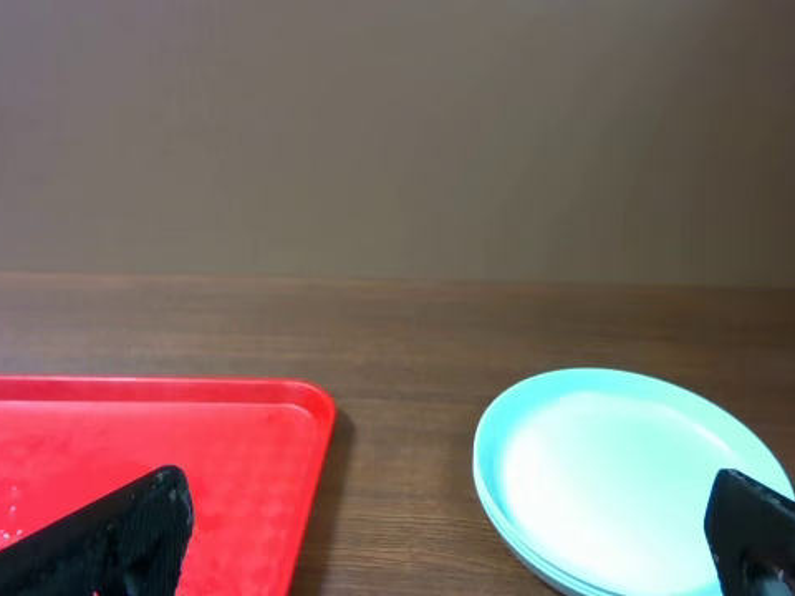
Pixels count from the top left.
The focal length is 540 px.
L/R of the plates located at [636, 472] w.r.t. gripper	Right.
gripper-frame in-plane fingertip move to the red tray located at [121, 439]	Left by 22.9 cm / down by 17.4 cm.
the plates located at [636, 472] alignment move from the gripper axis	Right by 12.0 cm / down by 17.6 cm.
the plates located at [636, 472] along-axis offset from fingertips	19.6 cm.
